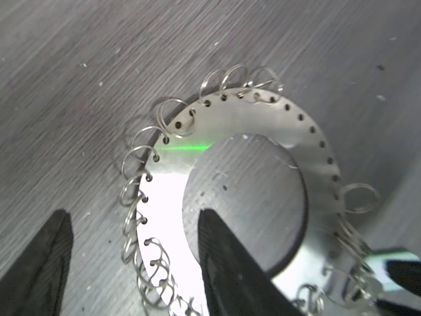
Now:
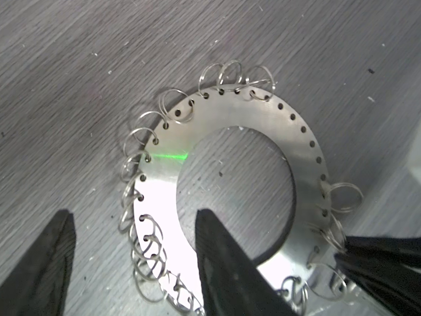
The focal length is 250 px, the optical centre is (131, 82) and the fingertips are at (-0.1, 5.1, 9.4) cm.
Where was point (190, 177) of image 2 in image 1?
[192, 193]
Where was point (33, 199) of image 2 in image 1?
[22, 228]
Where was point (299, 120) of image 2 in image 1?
[308, 120]
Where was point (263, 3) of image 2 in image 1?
out of view
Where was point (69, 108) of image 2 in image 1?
[58, 126]
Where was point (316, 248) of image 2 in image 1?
[331, 253]
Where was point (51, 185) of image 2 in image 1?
[42, 211]
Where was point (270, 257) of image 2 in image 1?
[280, 271]
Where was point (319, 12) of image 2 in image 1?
[325, 6]
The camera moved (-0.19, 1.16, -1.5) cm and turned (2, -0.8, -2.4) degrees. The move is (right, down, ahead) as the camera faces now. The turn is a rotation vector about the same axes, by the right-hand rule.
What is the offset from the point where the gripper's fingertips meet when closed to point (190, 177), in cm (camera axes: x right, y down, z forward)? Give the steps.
Match in image 1: (192, 193)
Lens distortion: small
Without the rotation = (192, 193) rotated by (-2, 0.8, 2.4) degrees = (192, 207)
Parallax in y = 207 - 177 = 30 px
Pixels from centre = 207 - 82 = 125 px
Depth = (focal length * move down - pixels from centre * move ahead) / parallax = (250 * 1.16 - 125 * (-1.5)) / 30 = (290 - (-187.5)) / 30 = 477.5 / 30 = 15.9 cm
Right of the camera ≈ 3.7 cm
Down from the camera ≈ 5.6 cm
From the fingertips = (right, down, depth) - fingertips = (3.7, 5.6, 15.9) - (-0.1, 5.1, 9.4) = (3.8, 0.5, 6.5) cm
Is that point where the fingertips would close? no
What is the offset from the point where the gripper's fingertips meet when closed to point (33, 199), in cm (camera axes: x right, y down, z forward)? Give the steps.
Match in image 1: (22, 228)
Lens distortion: small
Without the rotation = (22, 228) rotated by (-2, 0.8, 2.4) degrees = (18, 234)
Parallax in y = 234 - 199 = 35 px
Pixels from centre = 234 - 82 = 152 px
Depth = (focal length * move down - pixels from centre * move ahead) / parallax = (250 * 1.16 - 152 * (-1.5)) / 35 = (290 - (-228)) / 35 = 518 / 35 = 14.8 cm
Right of the camera ≈ -5.9 cm
Down from the camera ≈ 6.4 cm
From the fingertips = (right, down, depth) - fingertips = (-5.9, 6.4, 14.8) - (-0.1, 5.1, 9.4) = (-5.8, 1.3, 5.4) cm
Is that point where the fingertips would close? no
